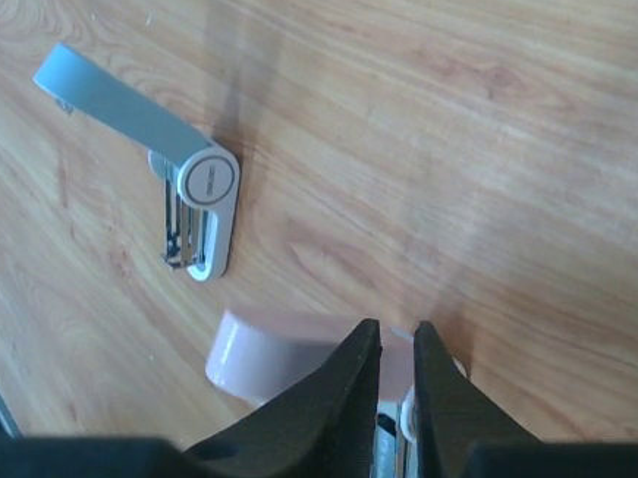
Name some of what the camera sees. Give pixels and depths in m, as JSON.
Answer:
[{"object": "pink lid", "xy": [260, 349], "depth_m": 0.146}]

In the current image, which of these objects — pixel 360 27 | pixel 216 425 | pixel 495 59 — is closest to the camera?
pixel 495 59

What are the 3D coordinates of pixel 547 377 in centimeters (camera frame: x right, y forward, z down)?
(6.1, 16.0, 3.7)

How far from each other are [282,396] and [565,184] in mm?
92

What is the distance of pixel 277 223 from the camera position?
9.83 inches

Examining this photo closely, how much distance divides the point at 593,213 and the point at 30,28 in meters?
0.405

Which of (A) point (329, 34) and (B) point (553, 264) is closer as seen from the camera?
(B) point (553, 264)

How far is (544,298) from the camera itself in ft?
0.519

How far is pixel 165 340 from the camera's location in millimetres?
345

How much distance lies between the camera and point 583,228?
5.78 inches

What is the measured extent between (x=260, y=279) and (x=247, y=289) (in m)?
0.011

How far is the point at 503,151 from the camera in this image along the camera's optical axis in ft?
0.533

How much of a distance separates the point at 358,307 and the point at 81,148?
0.815 feet

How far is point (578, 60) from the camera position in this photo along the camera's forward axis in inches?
5.61

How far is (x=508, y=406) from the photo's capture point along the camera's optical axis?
0.172 m

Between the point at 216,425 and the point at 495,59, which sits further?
the point at 216,425

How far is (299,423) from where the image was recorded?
0.087 meters

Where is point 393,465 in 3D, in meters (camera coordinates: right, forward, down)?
(0.023, 0.191, 0.070)
